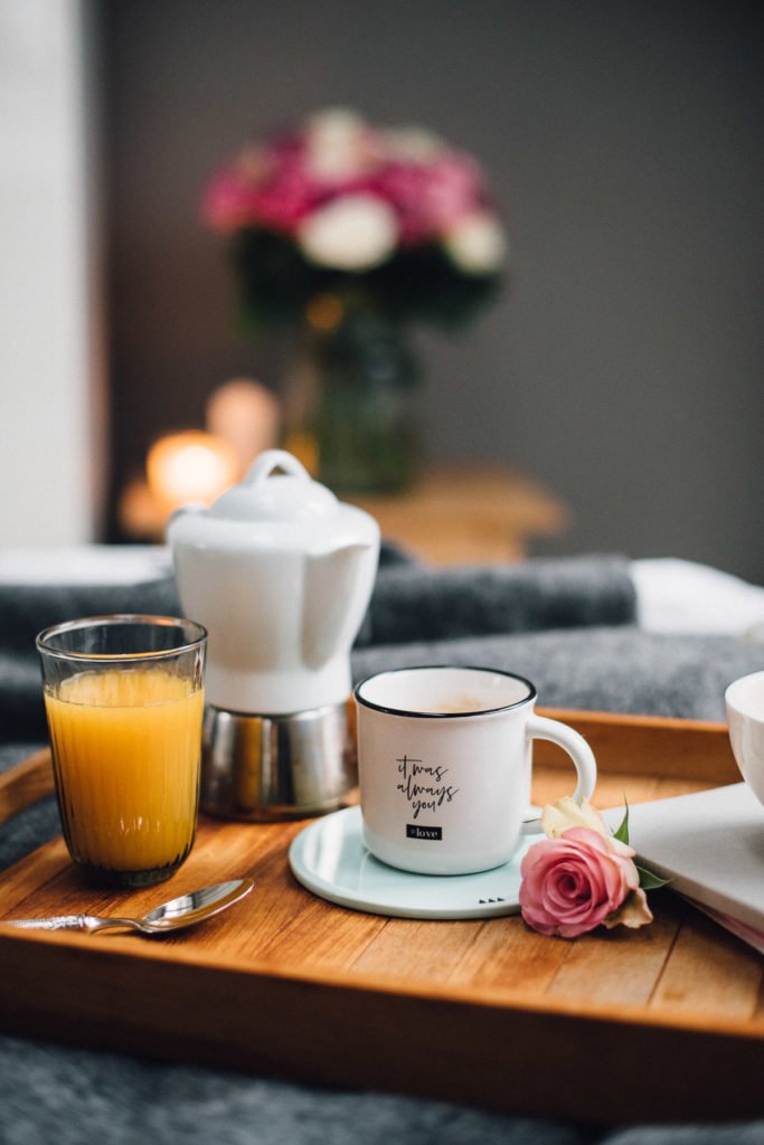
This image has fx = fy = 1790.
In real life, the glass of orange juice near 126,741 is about 4.9 inches long.
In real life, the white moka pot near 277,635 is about 7.4 inches long.
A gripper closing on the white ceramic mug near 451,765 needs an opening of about 3.9 inches.
